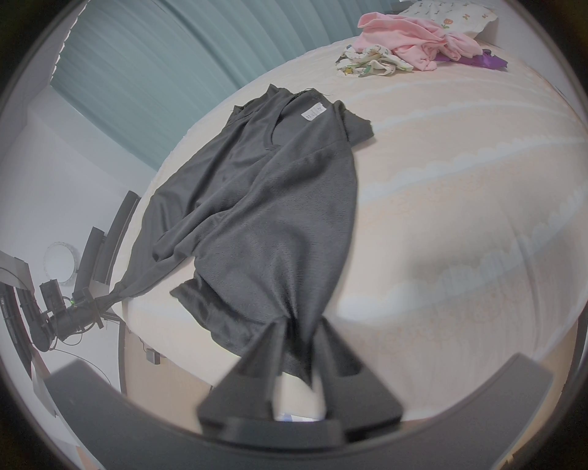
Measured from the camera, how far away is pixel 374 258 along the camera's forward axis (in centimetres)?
8.6

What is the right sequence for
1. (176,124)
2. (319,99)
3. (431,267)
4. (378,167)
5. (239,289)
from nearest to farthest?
(431,267) < (378,167) < (239,289) < (319,99) < (176,124)

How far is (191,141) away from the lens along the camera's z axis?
0.601 meters

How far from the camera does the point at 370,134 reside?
4.81 inches

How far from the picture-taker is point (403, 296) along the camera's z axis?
0.071 meters

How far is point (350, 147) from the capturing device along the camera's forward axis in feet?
0.442

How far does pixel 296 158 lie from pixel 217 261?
0.475ft

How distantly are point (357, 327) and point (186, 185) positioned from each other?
1.181 ft

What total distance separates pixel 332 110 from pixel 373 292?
19.8 cm

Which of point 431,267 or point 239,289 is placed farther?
point 239,289

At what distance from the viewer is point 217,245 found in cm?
18.0

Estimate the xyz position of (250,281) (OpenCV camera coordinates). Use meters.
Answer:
(-0.041, 0.044, 0.146)

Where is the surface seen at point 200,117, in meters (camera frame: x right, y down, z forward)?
(-0.986, -1.251, 1.281)

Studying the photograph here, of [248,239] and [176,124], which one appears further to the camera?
[176,124]

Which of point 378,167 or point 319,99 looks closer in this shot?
point 378,167

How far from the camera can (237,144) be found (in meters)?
0.241

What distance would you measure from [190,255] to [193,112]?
1882mm

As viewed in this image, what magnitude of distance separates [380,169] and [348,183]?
0.111ft

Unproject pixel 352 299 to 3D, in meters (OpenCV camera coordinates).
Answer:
(0.033, 0.036, 0.083)

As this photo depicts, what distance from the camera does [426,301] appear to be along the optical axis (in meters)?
0.064

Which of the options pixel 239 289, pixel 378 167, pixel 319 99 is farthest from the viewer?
pixel 319 99

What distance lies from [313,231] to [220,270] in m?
0.112

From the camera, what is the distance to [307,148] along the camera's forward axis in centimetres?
15.5
